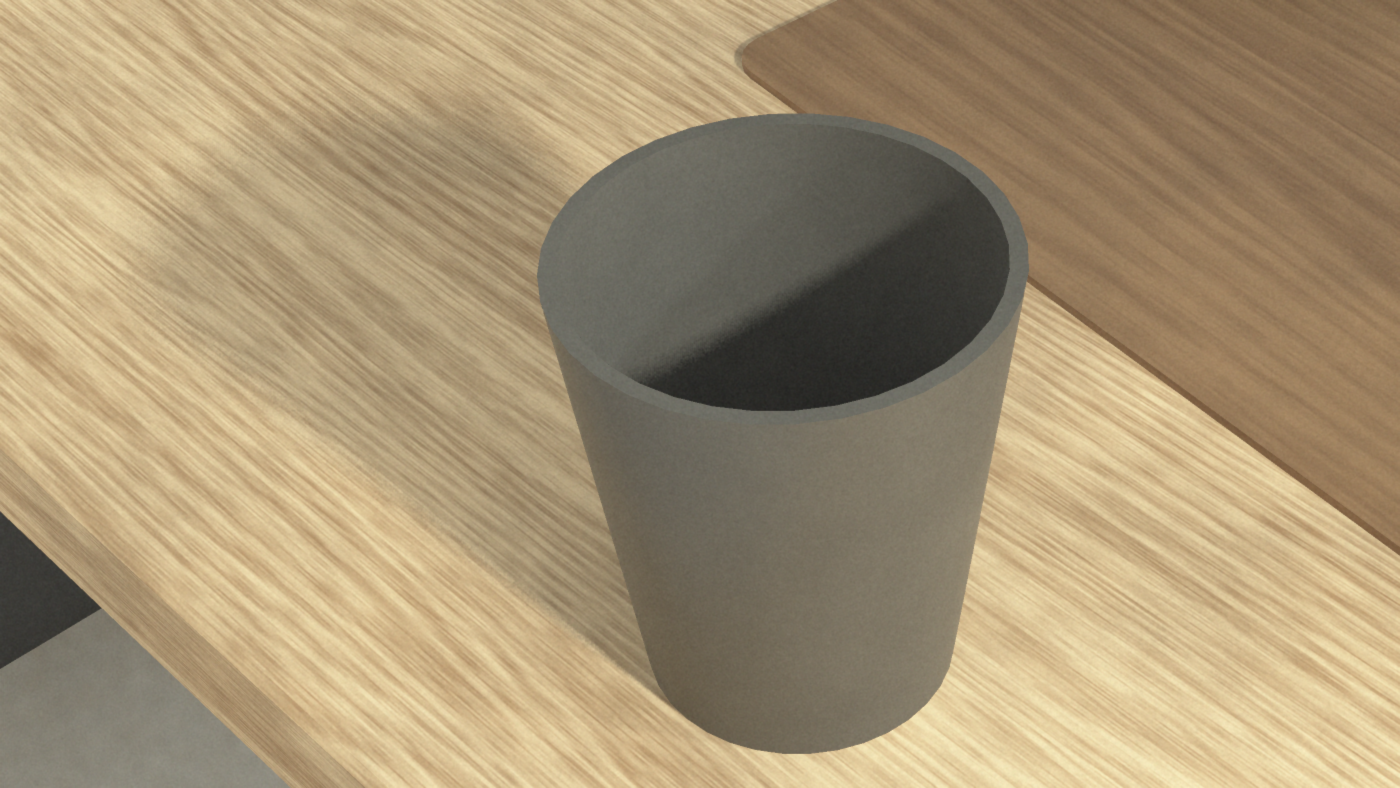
Between the cup @ <789, 307> and the point at <1235, 390>, how far is it? No need to be exact.
10cm
What is the depth value of the cup @ <789, 307>? No need to be exact.
51cm
Would you say the point at <833, 240> lies more than 100cm from where the camera is? Answer yes or no.
No
